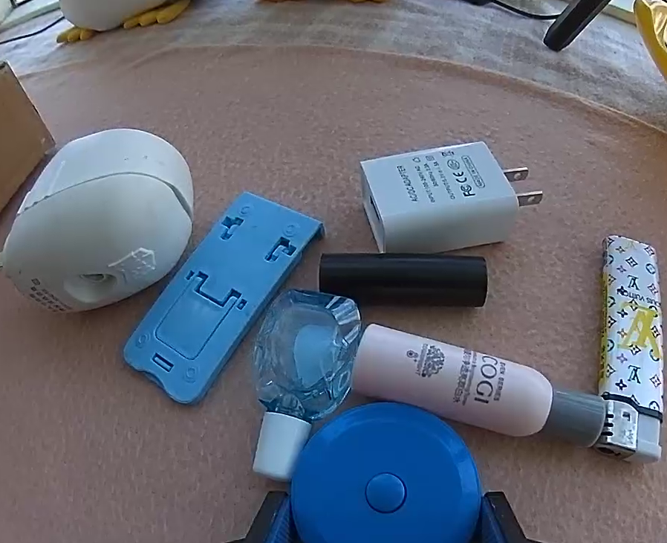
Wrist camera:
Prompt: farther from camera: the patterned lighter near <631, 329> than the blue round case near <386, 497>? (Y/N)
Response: Y

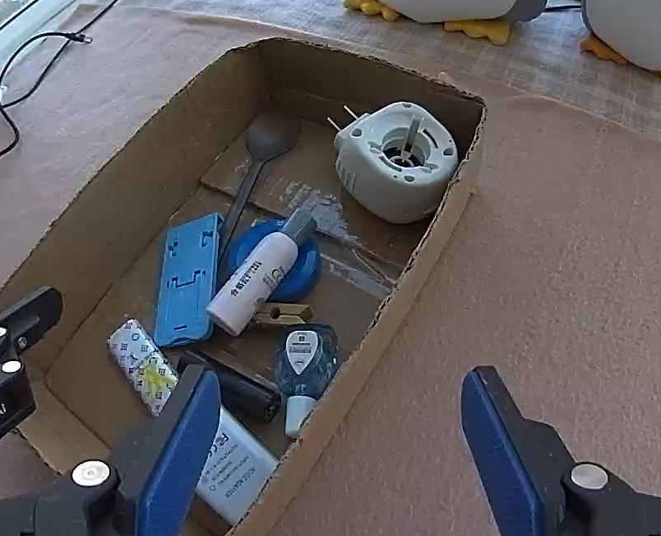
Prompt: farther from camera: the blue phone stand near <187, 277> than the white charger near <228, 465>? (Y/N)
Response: Y

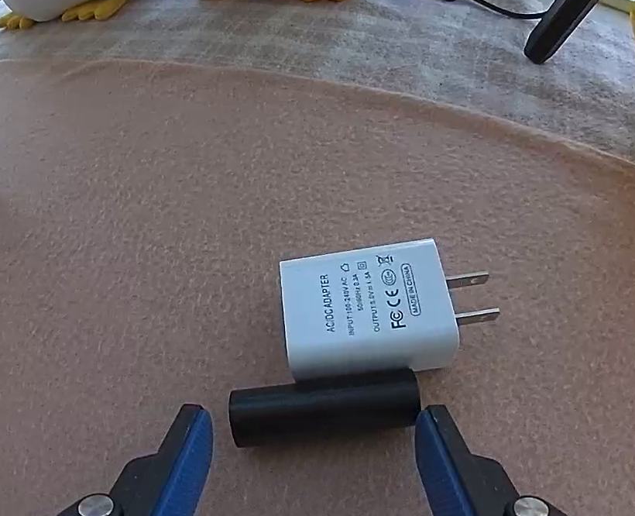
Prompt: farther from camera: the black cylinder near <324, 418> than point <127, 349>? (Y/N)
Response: N

